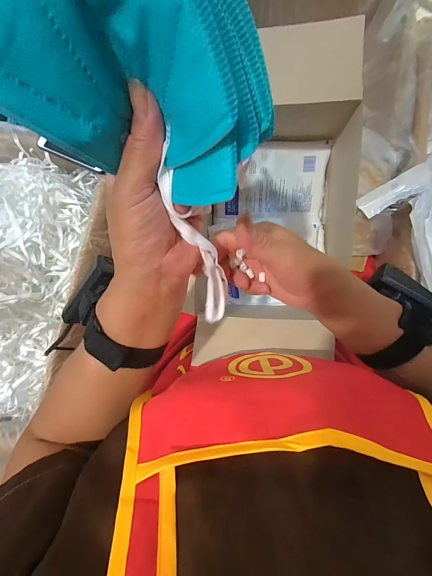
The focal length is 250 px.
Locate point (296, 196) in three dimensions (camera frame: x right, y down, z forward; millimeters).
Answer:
(134, -153, 419)

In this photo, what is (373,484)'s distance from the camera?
0.496 feet

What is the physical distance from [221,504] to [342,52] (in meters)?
0.401

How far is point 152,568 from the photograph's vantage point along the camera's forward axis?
117mm

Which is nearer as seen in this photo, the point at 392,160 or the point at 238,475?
the point at 238,475

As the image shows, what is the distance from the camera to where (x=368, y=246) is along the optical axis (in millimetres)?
447

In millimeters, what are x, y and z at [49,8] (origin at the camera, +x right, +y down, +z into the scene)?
(-68, -114, 103)

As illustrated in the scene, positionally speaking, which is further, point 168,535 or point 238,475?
point 238,475

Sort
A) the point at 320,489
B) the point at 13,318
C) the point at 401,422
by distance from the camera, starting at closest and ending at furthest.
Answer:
the point at 320,489 < the point at 401,422 < the point at 13,318

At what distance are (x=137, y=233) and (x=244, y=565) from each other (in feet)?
0.608

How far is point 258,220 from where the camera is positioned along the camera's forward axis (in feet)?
1.412

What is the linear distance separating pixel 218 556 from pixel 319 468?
8.0 centimetres

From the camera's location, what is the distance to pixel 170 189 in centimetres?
16.2

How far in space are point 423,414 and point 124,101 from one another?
0.293m

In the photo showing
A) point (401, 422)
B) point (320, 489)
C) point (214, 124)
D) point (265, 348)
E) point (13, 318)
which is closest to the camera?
point (214, 124)

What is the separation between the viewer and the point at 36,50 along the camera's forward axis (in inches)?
4.32

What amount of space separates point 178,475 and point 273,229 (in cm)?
19.6

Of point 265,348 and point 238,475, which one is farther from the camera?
point 265,348

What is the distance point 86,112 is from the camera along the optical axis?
0.429 feet

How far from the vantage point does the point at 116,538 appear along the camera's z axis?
0.424 ft

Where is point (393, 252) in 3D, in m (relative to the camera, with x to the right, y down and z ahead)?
(0.326, -0.065, 0.461)

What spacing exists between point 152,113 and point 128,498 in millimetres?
220

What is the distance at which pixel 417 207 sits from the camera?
38.5 cm
